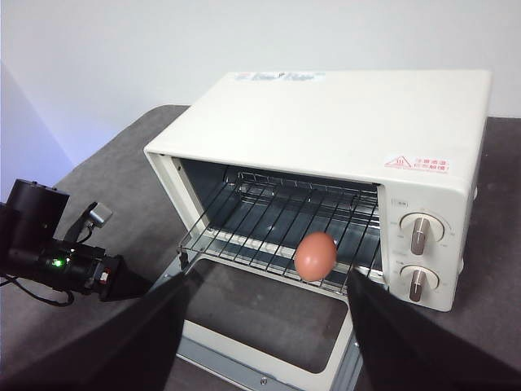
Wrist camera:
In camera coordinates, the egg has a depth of 39.3 cm.
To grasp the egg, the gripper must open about 4.5 cm.
